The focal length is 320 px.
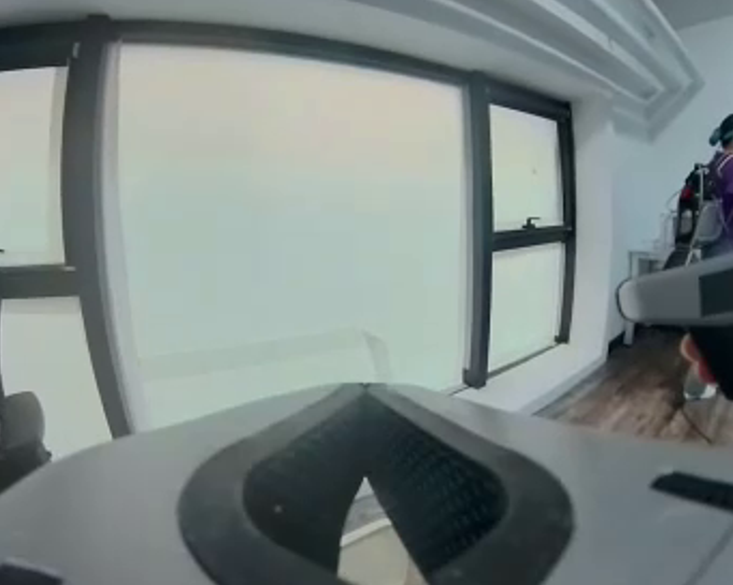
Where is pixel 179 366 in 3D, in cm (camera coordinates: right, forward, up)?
(-71.4, 117.2, -31.1)

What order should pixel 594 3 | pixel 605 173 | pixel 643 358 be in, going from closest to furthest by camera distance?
1. pixel 594 3
2. pixel 605 173
3. pixel 643 358

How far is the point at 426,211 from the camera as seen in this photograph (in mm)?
1507

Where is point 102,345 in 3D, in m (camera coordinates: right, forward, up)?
(-0.895, 0.945, -0.222)

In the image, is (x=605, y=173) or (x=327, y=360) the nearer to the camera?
(x=327, y=360)

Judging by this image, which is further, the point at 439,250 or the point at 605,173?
the point at 605,173

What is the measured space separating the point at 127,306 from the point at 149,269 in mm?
161

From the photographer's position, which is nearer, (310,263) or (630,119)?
(310,263)

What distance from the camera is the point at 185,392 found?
1.204 meters

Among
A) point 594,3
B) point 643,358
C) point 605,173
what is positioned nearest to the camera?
point 594,3

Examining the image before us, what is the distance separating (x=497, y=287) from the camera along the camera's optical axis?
1829 mm

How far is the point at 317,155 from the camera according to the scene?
1.211 metres

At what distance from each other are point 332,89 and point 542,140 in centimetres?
143.4

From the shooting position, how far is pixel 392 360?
1.603 meters

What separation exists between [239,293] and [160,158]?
58.6cm

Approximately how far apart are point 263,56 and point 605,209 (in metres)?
2.173

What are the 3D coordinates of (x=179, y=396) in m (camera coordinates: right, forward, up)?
(-0.730, 1.196, -0.440)

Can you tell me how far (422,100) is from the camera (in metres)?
1.364

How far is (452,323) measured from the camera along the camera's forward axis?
173.5cm

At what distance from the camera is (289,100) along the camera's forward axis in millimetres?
1105

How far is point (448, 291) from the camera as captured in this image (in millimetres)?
1673

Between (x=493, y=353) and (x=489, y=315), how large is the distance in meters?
0.346

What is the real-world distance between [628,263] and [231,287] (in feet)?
8.635
